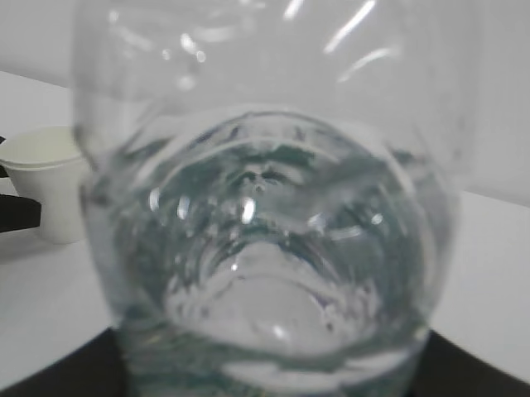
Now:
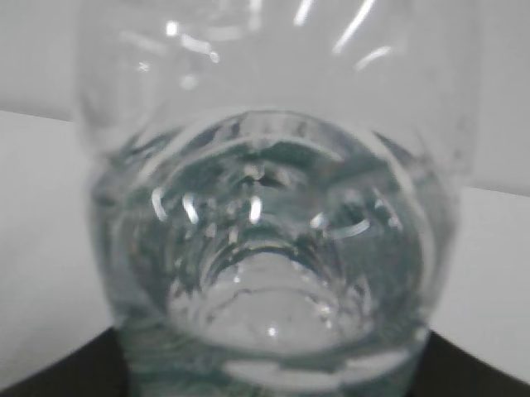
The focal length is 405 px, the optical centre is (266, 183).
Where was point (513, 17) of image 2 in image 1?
out of view
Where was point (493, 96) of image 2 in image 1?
out of view
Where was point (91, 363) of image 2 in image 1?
on the gripper
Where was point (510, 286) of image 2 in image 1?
out of view
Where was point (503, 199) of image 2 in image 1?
out of view
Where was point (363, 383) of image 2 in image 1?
on the gripper
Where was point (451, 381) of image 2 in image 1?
on the gripper
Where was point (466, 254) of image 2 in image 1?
out of view
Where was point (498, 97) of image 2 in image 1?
out of view
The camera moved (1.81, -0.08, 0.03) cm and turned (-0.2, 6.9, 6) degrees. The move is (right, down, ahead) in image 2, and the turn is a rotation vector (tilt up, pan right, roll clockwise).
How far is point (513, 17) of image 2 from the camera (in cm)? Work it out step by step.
Same point in image 1: out of view, so can't triangulate
Depth ≈ 38.7 cm
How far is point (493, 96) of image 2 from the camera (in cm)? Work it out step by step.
Same point in image 1: out of view, so can't triangulate
Depth ≈ 43.2 cm
